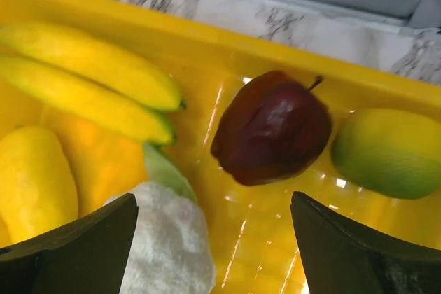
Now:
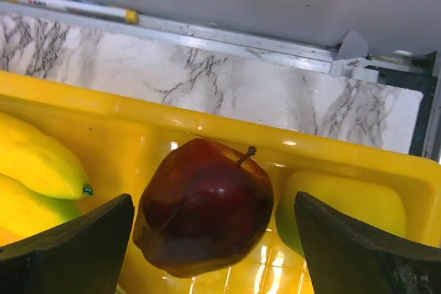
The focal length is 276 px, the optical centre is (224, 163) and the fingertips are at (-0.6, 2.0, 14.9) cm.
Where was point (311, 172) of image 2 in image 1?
[368, 109]
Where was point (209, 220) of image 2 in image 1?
[279, 126]
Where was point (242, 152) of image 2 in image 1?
[310, 85]
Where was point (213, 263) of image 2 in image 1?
[276, 168]
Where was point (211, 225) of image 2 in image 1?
[280, 130]
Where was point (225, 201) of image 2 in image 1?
[293, 112]
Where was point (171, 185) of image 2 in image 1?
[250, 99]
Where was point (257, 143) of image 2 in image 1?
[324, 75]
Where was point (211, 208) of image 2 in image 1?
[282, 116]
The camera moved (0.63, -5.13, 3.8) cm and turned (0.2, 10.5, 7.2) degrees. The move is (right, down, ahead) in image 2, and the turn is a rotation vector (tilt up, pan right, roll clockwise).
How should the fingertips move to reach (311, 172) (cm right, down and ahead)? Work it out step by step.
Match in image 1: (368, 109)
Lens distortion: small
With the camera's turn undone = (368, 109) rotated by (-0.2, -10.5, -7.2) degrees = (302, 100)
Shift in y = 100 - 172 = -72 px
Pixels from centre = 100 - 163 = -63 px
Depth = (focal length * move down - pixels from centre * move ahead) / shift = (276 * (-5.13) - (-63) * 3.8) / (-72) = (-1415.88 - (-239.4)) / (-72) = -1176.48 / (-72) = 16.3 cm
Right of the camera = (x - centre x) * depth / focal length = (311 - 224) * 16.3 / 276 = 5.1 cm
Down from the camera = (y - centre y) * depth / focal length = (172 - 163) * 16.3 / 276 = 0.5 cm
Offset = (right, down, depth) - fingertips = (5.1, 0.5, 16.3) - (-0.6, 2.0, 14.9) = (5.7, -1.5, 1.4) cm
Between the fingers? no
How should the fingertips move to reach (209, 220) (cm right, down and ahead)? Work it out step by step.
Match in image 1: (279, 126)
Lens distortion: small
With the camera's turn undone = (279, 126) rotated by (-0.2, -10.5, -7.2) degrees = (223, 124)
Shift in y = 124 - 220 = -96 px
Pixels from centre = 124 - 163 = -39 px
Depth = (focal length * move down - pixels from centre * move ahead) / shift = (276 * (-5.13) - (-39) * 3.8) / (-96) = (-1415.88 - (-148.2)) / (-96) = -1267.68 / (-96) = 13.2 cm
Right of the camera = (x - centre x) * depth / focal length = (209 - 224) * 13.2 / 276 = -0.7 cm
Down from the camera = (y - centre y) * depth / focal length = (220 - 163) * 13.2 / 276 = 2.7 cm
Offset = (right, down, depth) - fingertips = (-0.7, 2.7, 13.2) - (-0.6, 2.0, 14.9) = (-0.1, 0.7, -1.7) cm
Between the fingers? yes
